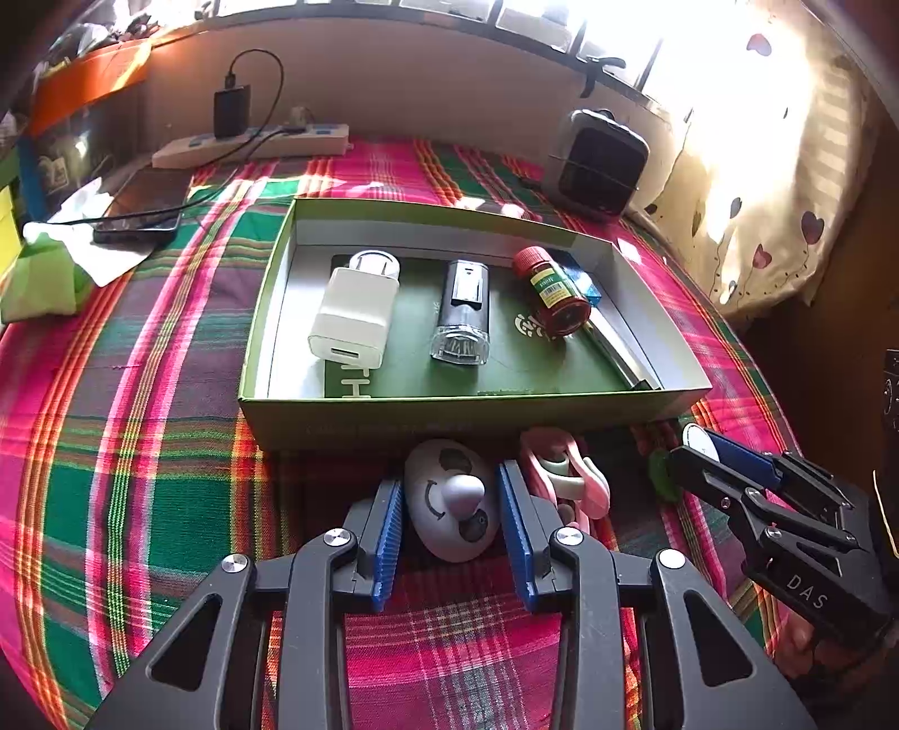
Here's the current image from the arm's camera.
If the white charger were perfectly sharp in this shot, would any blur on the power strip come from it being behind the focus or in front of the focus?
behind the focus
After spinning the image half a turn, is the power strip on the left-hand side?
no
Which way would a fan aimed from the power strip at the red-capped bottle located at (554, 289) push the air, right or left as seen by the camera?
right
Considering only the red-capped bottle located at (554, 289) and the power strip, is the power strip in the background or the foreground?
the background
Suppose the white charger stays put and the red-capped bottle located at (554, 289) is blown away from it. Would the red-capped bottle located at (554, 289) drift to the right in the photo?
yes
